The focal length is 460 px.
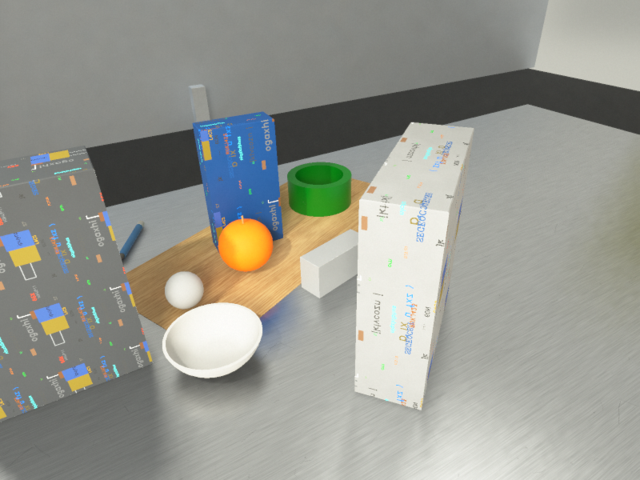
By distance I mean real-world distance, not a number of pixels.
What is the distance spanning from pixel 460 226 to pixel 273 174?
0.286 metres

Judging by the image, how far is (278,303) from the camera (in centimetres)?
54.0

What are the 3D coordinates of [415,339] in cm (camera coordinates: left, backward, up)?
(-7.6, -37.0, -8.0)

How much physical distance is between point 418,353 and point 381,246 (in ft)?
0.337

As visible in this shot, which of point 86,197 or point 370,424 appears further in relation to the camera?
point 370,424

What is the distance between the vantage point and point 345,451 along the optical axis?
378 millimetres

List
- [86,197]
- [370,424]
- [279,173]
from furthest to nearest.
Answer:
[279,173] → [370,424] → [86,197]

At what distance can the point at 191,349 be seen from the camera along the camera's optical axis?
472mm

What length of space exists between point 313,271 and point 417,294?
0.203 meters

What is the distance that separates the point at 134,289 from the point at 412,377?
35.8 centimetres

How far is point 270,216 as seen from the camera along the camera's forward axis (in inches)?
24.89

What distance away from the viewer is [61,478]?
0.365 metres

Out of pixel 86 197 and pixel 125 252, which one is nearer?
pixel 86 197

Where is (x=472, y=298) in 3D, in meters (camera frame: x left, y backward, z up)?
(-0.178, -0.540, -0.068)

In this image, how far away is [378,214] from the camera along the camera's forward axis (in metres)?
0.324

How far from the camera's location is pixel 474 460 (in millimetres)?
369

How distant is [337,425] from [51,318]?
259mm

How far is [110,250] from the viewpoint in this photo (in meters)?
0.389

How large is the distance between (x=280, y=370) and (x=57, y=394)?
205 millimetres

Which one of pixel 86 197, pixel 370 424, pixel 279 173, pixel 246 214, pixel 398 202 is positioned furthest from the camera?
pixel 279 173

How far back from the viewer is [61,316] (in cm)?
39.3

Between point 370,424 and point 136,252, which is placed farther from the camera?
point 136,252

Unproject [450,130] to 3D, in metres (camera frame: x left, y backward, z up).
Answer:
(-0.124, -0.442, 0.105)
